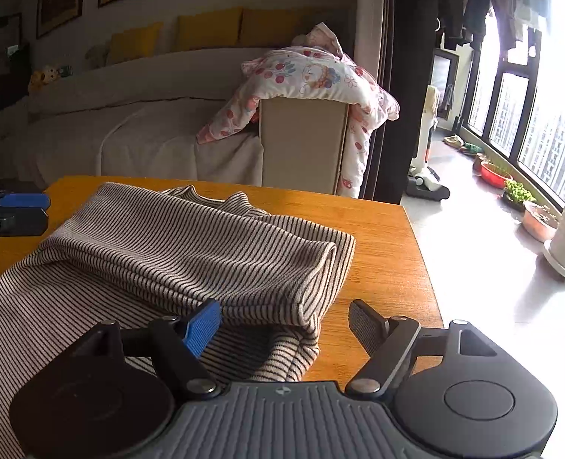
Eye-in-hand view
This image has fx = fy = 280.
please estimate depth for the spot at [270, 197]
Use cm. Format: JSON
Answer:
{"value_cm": 35.6}
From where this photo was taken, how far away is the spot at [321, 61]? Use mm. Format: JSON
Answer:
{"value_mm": 628}
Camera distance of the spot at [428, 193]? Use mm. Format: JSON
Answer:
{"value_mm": 1523}
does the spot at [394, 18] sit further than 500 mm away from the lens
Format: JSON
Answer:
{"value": true}
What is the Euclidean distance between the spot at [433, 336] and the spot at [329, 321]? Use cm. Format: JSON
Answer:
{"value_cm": 13.9}
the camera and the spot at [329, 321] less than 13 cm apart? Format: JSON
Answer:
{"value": false}
